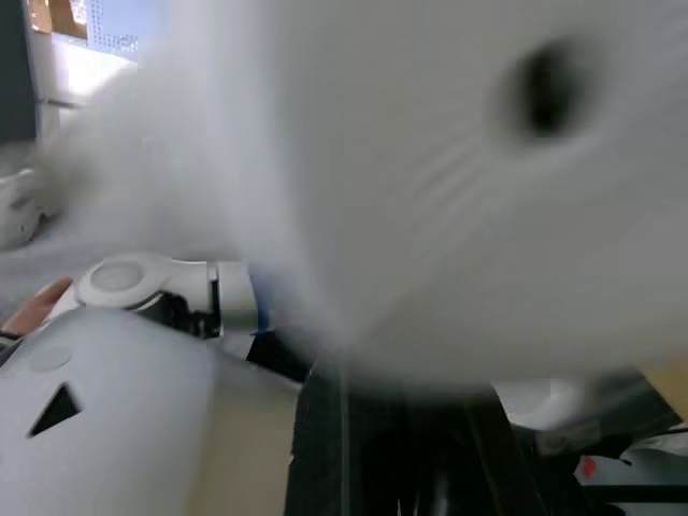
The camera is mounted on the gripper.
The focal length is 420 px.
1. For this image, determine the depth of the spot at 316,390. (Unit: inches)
The spot at 316,390 sits about 2.5 in away.
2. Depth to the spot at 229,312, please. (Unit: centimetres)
35.6 cm from the camera.
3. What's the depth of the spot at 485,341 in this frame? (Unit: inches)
I'd estimate 2.5 in.
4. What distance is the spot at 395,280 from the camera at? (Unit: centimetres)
It's roughly 6.1 cm from the lens.
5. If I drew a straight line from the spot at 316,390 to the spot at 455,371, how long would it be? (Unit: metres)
roughly 0.022 m
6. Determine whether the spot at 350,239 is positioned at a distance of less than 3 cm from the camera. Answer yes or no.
no
